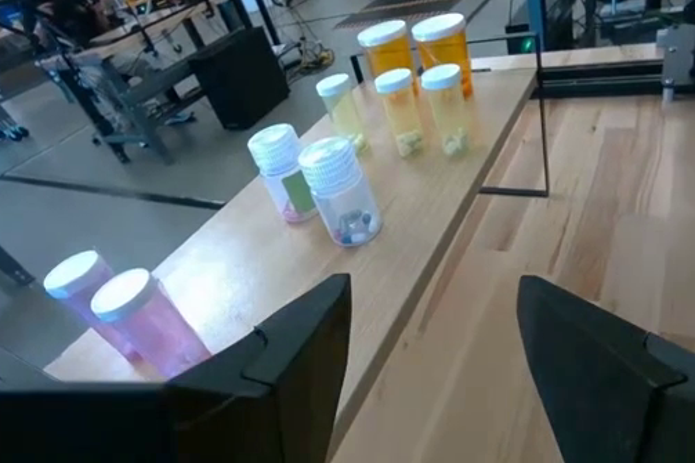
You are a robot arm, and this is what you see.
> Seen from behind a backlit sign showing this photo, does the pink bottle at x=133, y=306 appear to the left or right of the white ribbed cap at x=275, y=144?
right
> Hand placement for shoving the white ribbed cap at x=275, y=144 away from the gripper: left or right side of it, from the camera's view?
right
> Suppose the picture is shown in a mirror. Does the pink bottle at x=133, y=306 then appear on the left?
no
